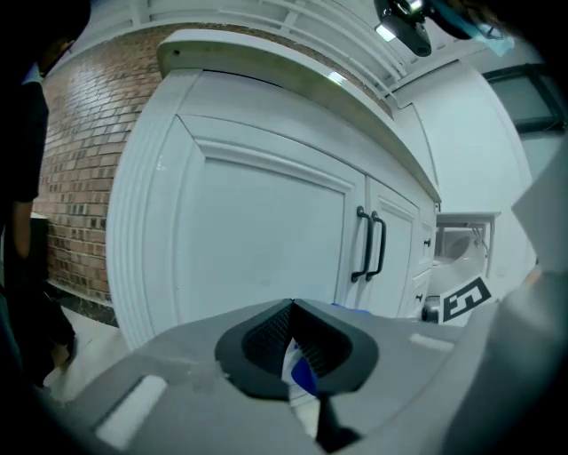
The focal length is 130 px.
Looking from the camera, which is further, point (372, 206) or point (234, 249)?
point (372, 206)

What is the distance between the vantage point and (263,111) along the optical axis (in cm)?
13.2

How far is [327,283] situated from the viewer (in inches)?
7.30

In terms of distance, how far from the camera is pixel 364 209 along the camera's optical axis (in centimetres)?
21.0

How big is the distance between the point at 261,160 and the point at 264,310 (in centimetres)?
14.5

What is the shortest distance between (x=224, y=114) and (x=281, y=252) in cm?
17.6

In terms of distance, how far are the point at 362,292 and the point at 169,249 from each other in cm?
28.5

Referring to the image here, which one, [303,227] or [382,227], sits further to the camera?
[382,227]

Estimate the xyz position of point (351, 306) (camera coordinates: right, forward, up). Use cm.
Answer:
(10.8, 20.4, -12.9)

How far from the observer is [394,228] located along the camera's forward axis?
26.3cm

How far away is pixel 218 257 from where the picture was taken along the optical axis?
12.6 cm

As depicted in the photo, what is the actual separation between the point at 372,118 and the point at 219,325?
13.13 inches

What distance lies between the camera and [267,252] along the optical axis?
5.82 inches

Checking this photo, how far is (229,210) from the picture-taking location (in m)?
0.129

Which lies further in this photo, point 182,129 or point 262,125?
point 262,125

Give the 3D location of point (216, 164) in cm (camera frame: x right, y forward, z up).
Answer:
(-7.5, 12.1, 7.0)

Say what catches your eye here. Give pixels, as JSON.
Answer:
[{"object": "brick wall", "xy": [80, 177]}]

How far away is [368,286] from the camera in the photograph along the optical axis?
21.9 cm
